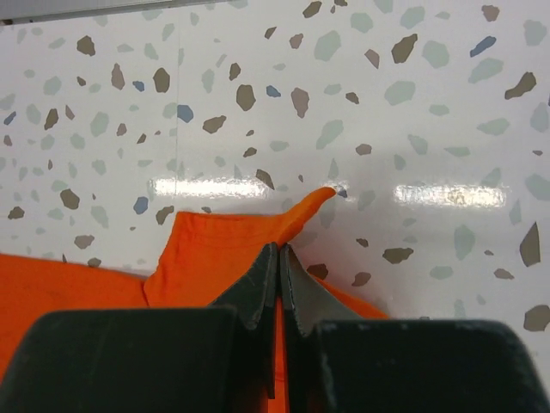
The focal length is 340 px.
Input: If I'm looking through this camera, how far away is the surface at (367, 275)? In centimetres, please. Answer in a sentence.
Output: The surface at (367, 275) has a depth from the camera of 23.1 cm.
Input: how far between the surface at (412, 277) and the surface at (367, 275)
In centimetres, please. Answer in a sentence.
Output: Taking depth into account, the surface at (412, 277) and the surface at (367, 275) are 2.9 cm apart.
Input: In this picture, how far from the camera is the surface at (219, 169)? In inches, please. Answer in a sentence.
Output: Looking through the camera, the surface at (219, 169) is about 9.9 in away.
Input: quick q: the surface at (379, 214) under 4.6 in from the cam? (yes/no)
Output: no
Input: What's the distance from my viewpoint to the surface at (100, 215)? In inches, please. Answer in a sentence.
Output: From where the picture was taken, the surface at (100, 215) is about 11.0 in away.
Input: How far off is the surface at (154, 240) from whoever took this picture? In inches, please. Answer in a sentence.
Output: The camera is separated from the surface at (154, 240) by 10.6 in.
